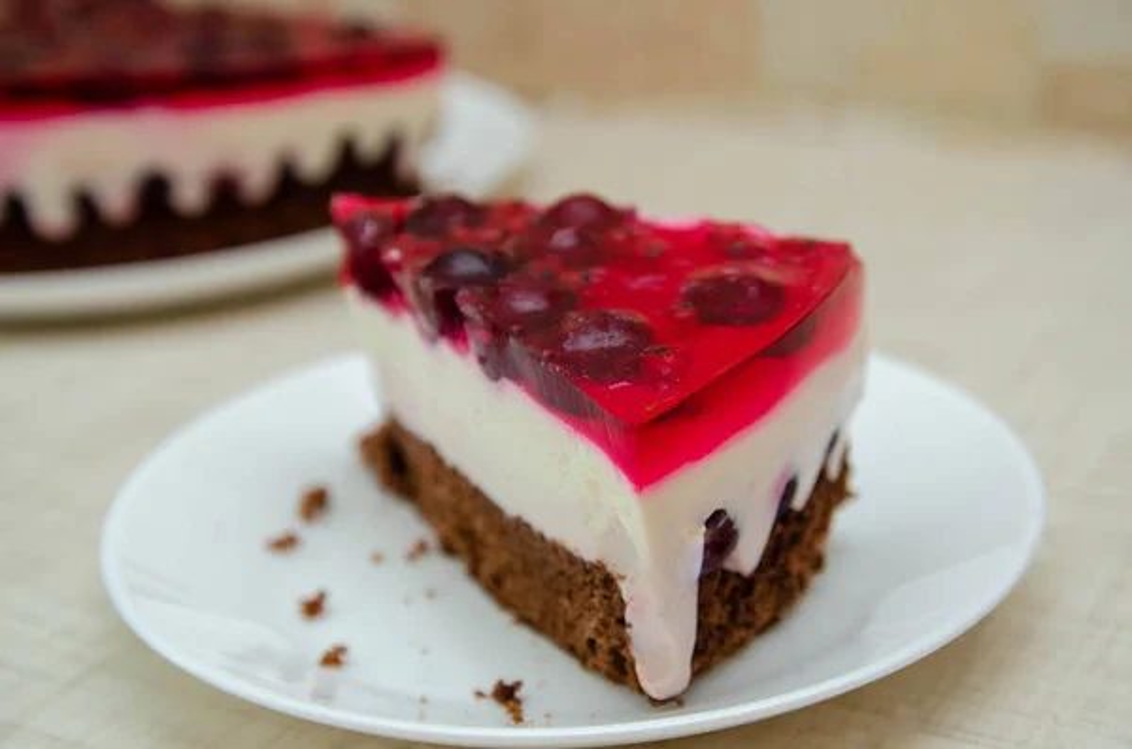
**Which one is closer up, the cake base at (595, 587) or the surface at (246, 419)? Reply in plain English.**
The cake base at (595, 587), I think.

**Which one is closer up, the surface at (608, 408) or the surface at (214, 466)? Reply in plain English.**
The surface at (608, 408), I think.

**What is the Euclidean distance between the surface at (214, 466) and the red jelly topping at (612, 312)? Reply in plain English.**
About 11.5cm apart.

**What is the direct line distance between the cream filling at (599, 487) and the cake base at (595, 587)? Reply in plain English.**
Just about 2.2cm.

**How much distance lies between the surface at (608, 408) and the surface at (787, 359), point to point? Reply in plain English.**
I'd say 3.6cm.

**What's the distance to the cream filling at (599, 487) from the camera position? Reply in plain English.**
That's 33.0cm.

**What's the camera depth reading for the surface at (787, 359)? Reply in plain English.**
Estimated at 32.9cm.

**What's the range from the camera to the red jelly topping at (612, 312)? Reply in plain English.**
I'd estimate 33.2cm.

